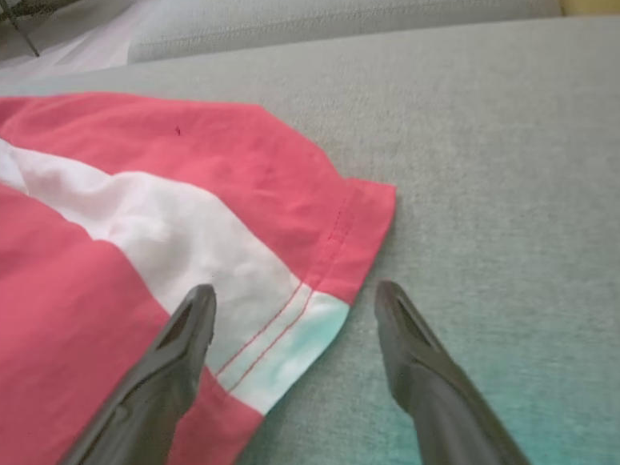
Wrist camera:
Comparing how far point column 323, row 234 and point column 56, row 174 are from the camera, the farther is point column 56, row 174.
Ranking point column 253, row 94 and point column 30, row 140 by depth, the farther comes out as point column 253, row 94.
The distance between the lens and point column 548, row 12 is 45 centimetres.
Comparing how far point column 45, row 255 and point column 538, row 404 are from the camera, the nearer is point column 538, row 404.
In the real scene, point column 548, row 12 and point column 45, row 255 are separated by 54 centimetres, point to point.
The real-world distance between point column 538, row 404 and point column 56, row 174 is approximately 20 centimetres.
